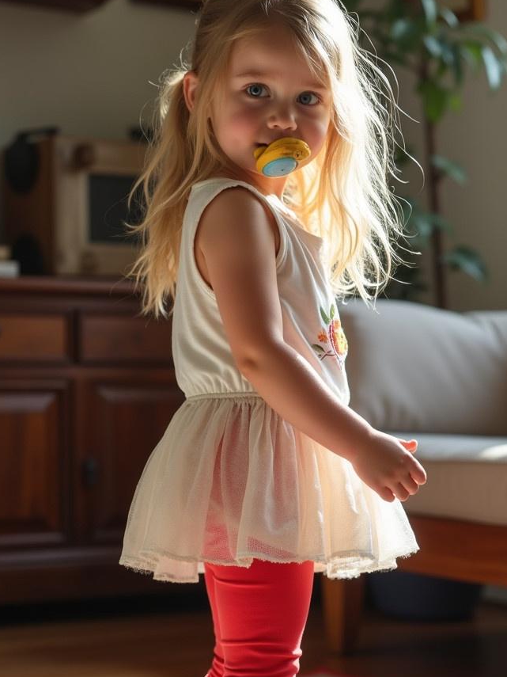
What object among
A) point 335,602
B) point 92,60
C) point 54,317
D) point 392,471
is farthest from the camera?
point 92,60

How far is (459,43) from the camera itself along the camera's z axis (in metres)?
2.79

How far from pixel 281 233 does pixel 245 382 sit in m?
0.15

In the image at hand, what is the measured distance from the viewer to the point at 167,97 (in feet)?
4.23

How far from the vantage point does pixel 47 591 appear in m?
2.61

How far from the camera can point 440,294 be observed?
2953 millimetres

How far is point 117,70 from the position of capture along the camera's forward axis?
3374 mm

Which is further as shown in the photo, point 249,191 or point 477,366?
point 477,366

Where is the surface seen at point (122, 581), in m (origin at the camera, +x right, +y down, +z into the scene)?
(-0.31, 0.57, 2.69)

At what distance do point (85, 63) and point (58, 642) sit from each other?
1708 mm

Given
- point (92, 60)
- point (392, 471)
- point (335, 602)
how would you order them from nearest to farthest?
point (392, 471)
point (335, 602)
point (92, 60)

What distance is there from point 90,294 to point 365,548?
1.73 meters

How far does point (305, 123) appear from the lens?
3.68 feet

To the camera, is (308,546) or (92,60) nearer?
(308,546)

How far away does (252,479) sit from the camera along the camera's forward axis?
3.48ft

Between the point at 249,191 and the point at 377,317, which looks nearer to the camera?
the point at 249,191

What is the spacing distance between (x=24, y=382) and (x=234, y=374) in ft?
5.12

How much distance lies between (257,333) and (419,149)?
2.40 m

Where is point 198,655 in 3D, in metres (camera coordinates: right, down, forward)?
(-0.11, 0.63, 2.27)

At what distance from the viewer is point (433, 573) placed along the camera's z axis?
201 cm

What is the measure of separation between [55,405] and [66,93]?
3.57 feet

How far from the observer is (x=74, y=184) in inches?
114

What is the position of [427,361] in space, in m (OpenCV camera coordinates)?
(0.36, 0.05, 2.34)
